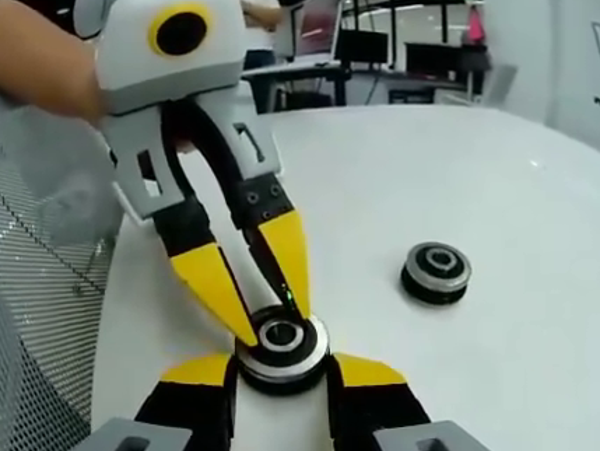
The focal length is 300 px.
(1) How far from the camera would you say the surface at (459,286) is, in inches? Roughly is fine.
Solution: Depth: 6 inches.
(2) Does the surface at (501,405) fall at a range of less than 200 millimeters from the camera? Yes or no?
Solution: yes
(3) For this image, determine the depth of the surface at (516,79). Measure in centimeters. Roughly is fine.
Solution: Somewhere near 145 centimeters.
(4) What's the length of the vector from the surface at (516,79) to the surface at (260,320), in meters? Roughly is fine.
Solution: Roughly 2.27 meters.
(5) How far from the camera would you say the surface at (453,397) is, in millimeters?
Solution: 106 millimeters, roughly.
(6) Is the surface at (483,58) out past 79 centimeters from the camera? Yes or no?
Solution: yes
